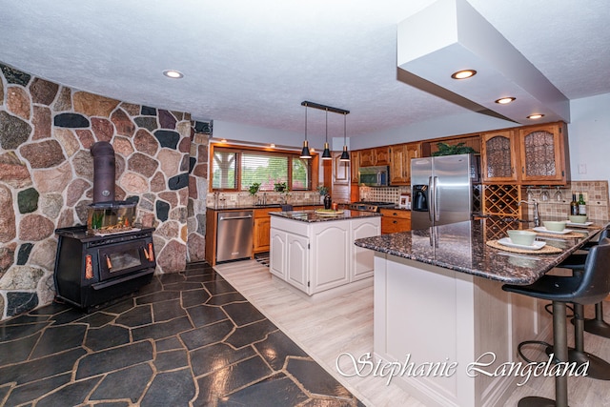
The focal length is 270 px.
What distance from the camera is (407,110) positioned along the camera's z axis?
3932mm

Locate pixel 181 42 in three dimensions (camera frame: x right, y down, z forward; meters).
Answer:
(-0.96, -1.25, 2.14)

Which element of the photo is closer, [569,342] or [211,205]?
[569,342]

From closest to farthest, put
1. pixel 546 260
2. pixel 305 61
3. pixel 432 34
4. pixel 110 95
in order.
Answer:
pixel 546 260 → pixel 432 34 → pixel 305 61 → pixel 110 95

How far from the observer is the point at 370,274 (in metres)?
3.54

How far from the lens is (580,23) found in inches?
73.7

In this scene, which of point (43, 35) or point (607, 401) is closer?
point (607, 401)

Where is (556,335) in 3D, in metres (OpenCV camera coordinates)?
(1.35, 0.71, 1.47)

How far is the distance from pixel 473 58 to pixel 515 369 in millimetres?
1937

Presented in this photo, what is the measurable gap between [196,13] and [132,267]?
2.65 meters

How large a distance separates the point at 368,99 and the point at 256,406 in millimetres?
3306

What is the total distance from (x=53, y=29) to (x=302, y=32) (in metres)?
1.79

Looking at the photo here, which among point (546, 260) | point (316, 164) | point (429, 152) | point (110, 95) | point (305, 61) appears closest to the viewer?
point (546, 260)

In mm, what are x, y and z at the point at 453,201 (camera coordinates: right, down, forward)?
(2184, -28, 4051)

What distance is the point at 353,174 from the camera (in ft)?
19.6

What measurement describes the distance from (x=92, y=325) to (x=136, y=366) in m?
0.93

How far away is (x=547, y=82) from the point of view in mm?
2793

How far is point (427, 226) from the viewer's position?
4.32 meters

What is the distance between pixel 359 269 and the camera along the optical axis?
3418mm

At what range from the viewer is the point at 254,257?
489 cm

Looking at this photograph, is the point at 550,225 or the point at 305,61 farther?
the point at 305,61

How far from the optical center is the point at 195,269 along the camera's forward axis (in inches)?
167

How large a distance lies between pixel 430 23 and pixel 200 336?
2834 millimetres
